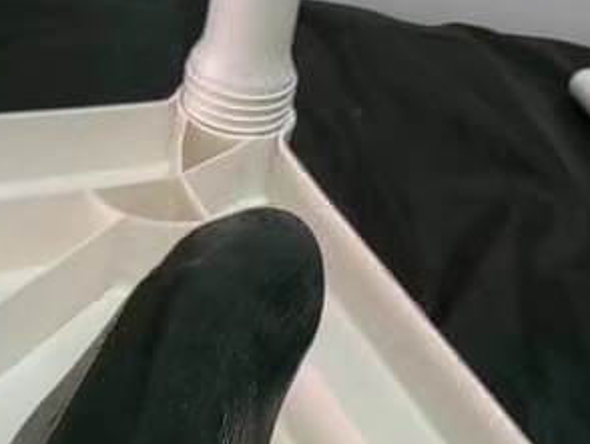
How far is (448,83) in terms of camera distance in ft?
1.675

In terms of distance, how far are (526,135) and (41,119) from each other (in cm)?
29.4

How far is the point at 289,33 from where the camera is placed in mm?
326

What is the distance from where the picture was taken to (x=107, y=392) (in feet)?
0.218

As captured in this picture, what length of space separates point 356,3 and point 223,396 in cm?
51.3

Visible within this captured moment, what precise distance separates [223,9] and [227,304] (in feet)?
0.826

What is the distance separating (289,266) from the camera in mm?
90

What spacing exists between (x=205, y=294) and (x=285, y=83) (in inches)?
10.53

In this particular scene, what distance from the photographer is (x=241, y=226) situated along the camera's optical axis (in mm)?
95

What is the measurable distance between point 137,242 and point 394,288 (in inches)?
3.74

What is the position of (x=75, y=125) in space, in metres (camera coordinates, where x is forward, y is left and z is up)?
(0.316, 0.079, 0.036)

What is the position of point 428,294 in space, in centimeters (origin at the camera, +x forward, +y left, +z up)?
(36.4, -6.1, -3.3)

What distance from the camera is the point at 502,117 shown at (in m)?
0.495

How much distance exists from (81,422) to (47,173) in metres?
0.267

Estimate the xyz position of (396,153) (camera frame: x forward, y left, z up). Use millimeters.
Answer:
(443, -56, 37)

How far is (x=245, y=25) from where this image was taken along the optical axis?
0.312 metres

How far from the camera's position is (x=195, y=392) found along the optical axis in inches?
2.62

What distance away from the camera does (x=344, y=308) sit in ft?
1.050
